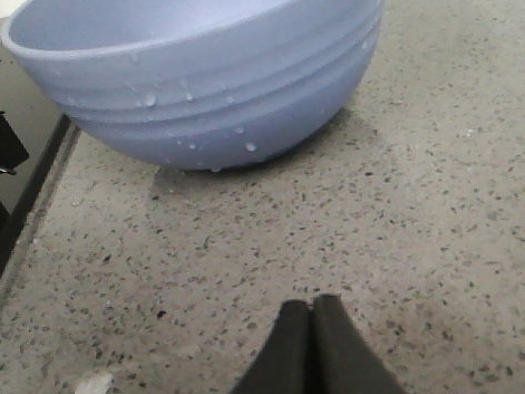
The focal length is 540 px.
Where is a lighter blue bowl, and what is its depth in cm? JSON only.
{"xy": [201, 45], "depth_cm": 15.6}
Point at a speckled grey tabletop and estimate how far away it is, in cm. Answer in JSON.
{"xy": [467, 213], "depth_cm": 18.0}
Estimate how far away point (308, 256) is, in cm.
18.1
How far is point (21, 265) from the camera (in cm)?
21.1
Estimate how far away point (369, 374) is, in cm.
8.3
